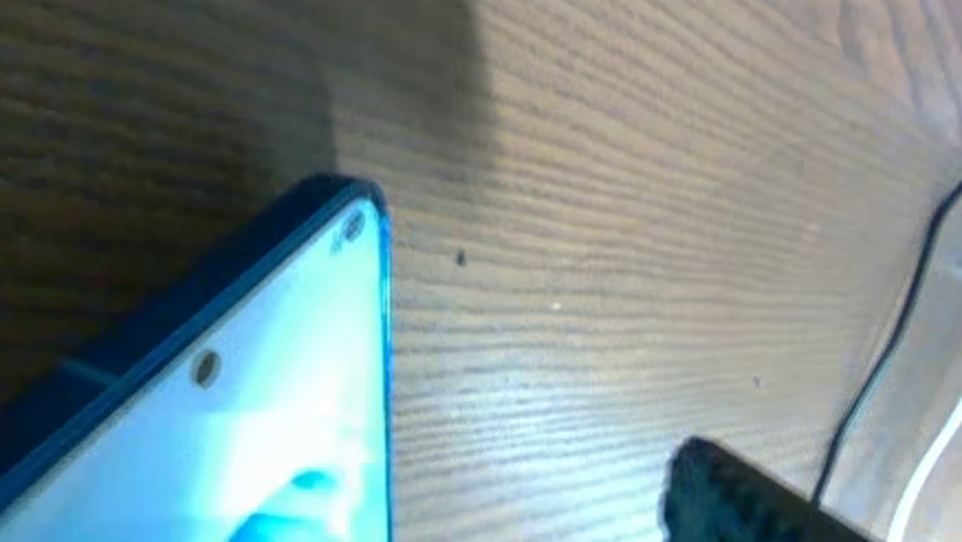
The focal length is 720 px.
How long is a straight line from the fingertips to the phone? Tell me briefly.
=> The fingertips are 3.5 cm from the phone.
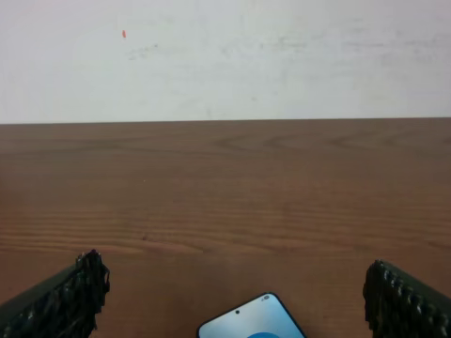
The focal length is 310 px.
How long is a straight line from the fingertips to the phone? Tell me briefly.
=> The fingertips are 17.7 cm from the phone.
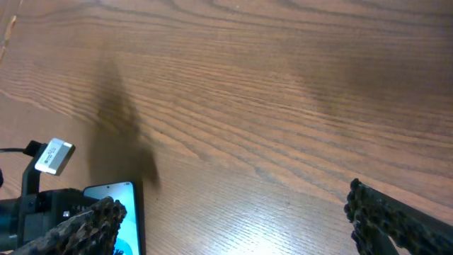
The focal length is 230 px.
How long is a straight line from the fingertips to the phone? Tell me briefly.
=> The fingertips are 29.6 cm from the phone.
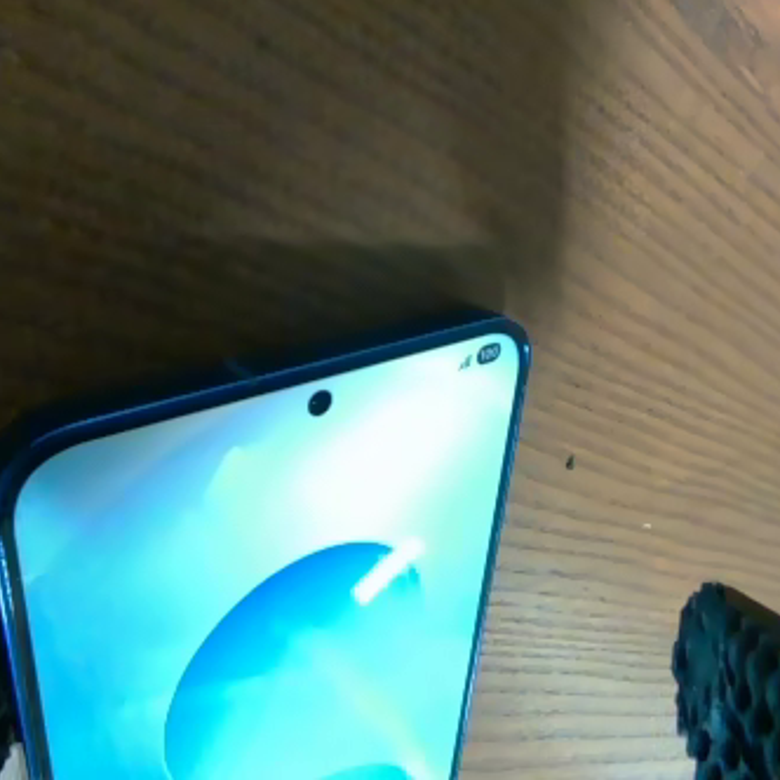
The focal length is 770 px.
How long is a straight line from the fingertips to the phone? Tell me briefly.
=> The fingertips are 1.8 cm from the phone.
